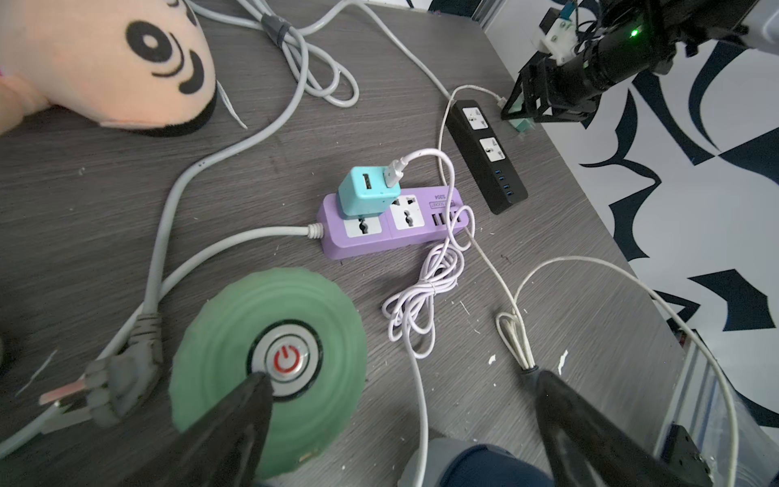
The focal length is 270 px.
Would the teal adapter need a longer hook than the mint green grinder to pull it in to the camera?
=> Yes.
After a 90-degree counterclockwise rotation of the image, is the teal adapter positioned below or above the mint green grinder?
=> Above.
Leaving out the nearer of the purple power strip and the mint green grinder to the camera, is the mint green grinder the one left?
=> No.
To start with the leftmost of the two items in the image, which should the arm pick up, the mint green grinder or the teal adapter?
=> The mint green grinder.
